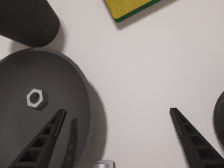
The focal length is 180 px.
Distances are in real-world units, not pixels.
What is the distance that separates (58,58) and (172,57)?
0.325 feet

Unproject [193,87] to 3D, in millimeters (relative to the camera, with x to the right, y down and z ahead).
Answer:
(66, 3, 145)

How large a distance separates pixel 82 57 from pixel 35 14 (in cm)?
5.5

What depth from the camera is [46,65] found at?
0.559 feet

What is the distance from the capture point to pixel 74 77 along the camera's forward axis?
158mm

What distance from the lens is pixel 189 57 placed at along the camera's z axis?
151 millimetres

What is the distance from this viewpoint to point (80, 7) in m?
0.20

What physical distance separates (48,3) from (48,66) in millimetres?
62

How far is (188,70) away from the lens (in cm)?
14.9

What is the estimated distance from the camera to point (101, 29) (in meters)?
0.18

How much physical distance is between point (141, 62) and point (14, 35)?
116 millimetres

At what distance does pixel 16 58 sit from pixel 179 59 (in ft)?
0.48

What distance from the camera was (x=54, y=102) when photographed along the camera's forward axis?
0.17 meters

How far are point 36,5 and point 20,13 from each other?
17 millimetres

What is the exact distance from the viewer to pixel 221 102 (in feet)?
0.39

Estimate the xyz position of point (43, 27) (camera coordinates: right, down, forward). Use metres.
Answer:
(-0.065, -0.054, 0.172)

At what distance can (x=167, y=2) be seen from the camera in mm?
168

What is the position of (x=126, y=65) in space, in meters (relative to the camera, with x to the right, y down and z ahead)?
(0.013, -0.017, 0.165)
